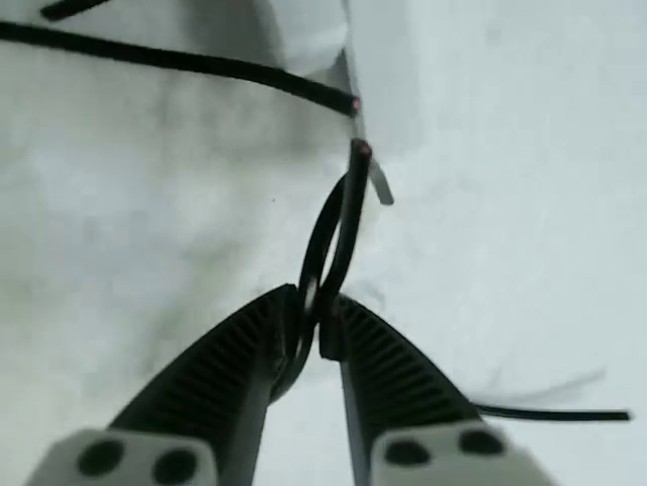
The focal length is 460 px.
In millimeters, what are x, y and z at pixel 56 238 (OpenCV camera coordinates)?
(-87, 1, 153)

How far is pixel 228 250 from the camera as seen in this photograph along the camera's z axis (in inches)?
6.58

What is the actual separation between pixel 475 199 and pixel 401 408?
0.389ft

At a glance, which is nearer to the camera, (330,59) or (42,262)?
(330,59)

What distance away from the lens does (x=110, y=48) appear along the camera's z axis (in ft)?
0.469

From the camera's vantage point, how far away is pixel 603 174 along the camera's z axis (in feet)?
0.645

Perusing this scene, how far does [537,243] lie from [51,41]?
0.194 meters

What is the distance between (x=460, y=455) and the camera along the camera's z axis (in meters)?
0.073

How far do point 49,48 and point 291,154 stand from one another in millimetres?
81

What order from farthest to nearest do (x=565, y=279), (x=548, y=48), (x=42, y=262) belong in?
(x=565, y=279), (x=548, y=48), (x=42, y=262)

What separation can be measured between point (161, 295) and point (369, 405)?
0.102m

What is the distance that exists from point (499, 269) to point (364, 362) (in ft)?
0.382

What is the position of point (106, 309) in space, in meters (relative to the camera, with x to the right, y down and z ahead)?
(-0.074, 0.026, 0.162)

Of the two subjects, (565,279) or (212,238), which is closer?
(212,238)

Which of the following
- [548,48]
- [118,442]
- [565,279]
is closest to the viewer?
[118,442]

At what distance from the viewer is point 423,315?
193mm

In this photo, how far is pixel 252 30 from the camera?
15.1cm

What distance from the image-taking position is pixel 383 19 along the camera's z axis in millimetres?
160

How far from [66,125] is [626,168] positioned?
21.9 cm

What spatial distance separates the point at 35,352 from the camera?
161 mm

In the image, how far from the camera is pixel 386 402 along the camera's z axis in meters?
0.089

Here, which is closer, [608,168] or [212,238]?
[212,238]

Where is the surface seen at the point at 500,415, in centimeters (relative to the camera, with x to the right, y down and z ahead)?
(8.5, 8.3, 21.3)
